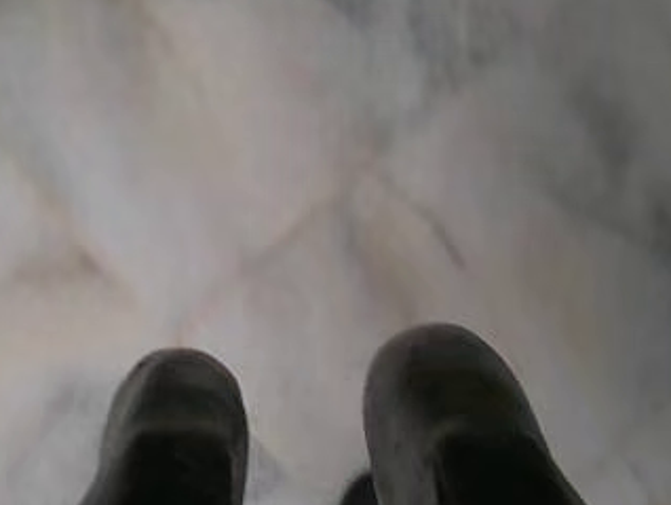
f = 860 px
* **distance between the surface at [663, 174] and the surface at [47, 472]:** 51.7 centimeters.
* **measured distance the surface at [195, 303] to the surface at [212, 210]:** 7.2 centimeters.
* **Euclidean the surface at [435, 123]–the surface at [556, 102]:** 9.1 centimeters.
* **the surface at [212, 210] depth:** 66.0 centimeters.
